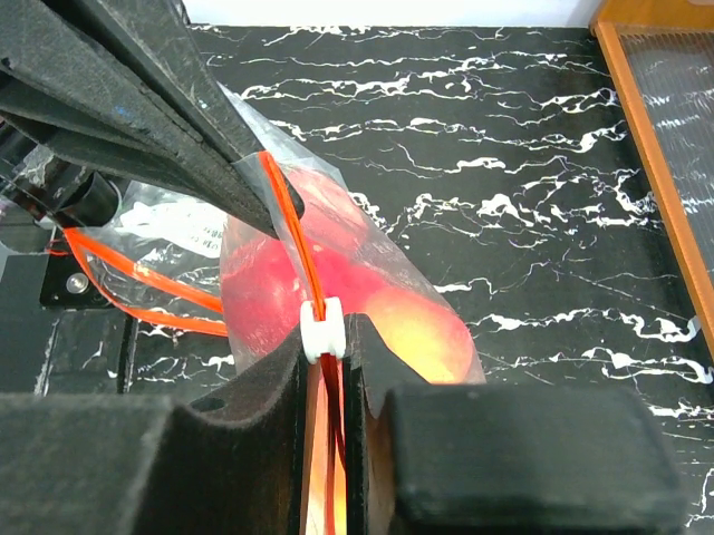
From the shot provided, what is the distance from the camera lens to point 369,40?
0.54 m

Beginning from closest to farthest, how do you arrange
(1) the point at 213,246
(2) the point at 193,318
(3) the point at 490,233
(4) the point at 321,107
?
(1) the point at 213,246, (2) the point at 193,318, (3) the point at 490,233, (4) the point at 321,107

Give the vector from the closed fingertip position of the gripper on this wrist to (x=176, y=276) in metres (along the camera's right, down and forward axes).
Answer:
(-0.139, -0.012, 0.207)

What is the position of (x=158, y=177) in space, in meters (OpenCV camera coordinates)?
(-0.059, -0.028, 0.129)

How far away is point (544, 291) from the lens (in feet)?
1.40

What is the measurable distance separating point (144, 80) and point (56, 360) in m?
0.39

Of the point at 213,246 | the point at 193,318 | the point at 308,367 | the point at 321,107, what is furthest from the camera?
the point at 321,107

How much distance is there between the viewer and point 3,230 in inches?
17.04

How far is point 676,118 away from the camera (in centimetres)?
50.4

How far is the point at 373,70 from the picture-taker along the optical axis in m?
0.52

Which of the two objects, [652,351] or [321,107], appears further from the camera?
[321,107]

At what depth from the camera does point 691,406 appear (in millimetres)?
390

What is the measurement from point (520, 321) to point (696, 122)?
13.31 inches

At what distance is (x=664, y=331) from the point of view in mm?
414

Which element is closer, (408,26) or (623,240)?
(623,240)

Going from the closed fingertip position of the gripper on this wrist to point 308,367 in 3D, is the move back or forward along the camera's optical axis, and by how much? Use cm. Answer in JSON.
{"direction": "back", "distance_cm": 4.3}

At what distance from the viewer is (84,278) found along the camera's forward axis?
41.0 cm

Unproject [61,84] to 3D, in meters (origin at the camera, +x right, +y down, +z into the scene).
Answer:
(-0.058, -0.037, 0.086)

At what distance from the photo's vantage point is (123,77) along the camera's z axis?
0.09 meters

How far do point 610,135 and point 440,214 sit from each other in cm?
22.8

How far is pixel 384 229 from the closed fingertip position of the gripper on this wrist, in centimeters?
30.5

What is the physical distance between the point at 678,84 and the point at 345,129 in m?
0.41

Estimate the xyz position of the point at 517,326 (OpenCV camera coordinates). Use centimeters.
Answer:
(15.0, 5.1, 41.2)

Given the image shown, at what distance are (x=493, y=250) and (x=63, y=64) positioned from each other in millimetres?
405

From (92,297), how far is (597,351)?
18.65 inches

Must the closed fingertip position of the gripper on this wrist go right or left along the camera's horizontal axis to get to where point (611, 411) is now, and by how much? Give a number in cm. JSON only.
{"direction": "right", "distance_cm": 2.7}

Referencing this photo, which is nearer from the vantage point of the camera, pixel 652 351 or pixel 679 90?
pixel 652 351
